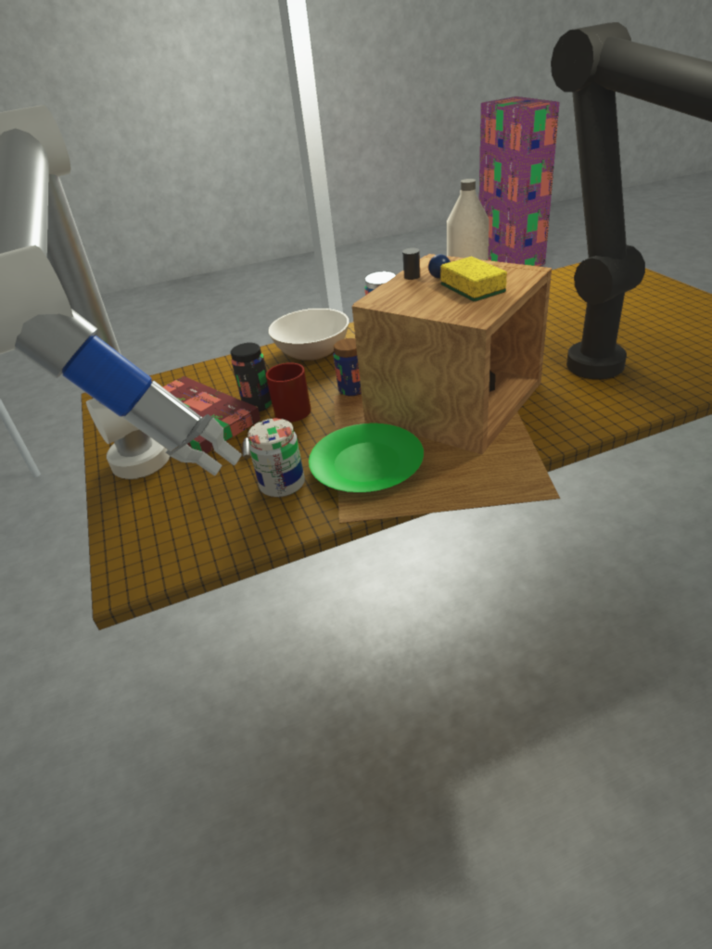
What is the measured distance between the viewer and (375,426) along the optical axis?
3.570ft

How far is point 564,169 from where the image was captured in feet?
14.062

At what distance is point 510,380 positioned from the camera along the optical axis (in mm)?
1163

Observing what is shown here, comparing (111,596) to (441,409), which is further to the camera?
(441,409)

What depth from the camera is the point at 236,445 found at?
1.118 meters

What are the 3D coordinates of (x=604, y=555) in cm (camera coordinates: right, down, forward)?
(69.9, 22.8, 170.4)

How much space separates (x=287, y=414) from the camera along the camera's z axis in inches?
45.33

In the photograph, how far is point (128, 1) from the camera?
3093mm

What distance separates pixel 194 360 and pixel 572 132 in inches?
123.07

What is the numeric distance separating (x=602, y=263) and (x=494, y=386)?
0.274m

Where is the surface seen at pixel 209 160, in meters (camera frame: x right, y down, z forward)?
(-0.868, -1.865, 3.606)

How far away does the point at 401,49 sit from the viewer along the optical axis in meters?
3.574

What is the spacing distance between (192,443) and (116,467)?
5.36 inches

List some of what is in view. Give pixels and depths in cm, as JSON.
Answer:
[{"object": "bowl", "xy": [309, 331], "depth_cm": 142.6}, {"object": "cylinder", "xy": [411, 263], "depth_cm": 104.6}]

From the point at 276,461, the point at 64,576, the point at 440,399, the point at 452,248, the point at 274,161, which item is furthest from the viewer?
the point at 274,161

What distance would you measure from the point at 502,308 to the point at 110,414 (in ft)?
2.135

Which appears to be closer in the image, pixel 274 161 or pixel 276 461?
pixel 276 461

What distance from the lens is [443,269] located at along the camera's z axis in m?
1.006
